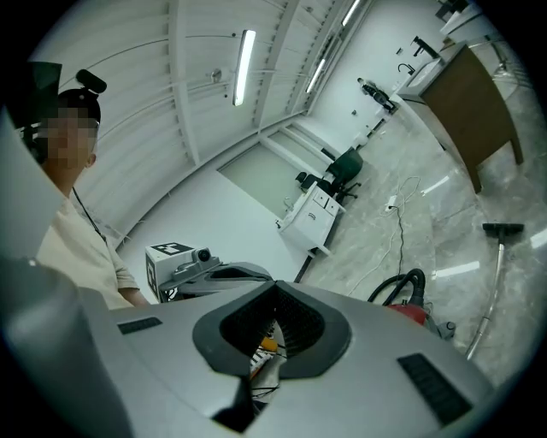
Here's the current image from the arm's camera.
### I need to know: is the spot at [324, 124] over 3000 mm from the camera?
Yes.

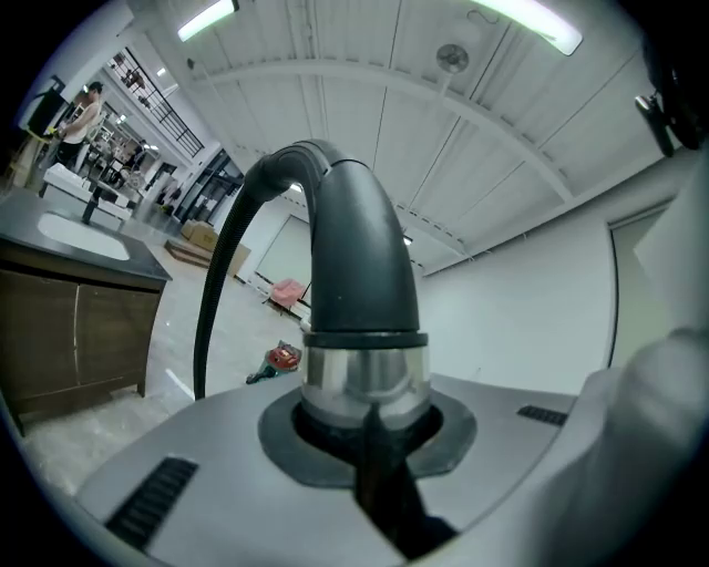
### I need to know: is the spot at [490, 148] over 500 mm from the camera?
Yes.

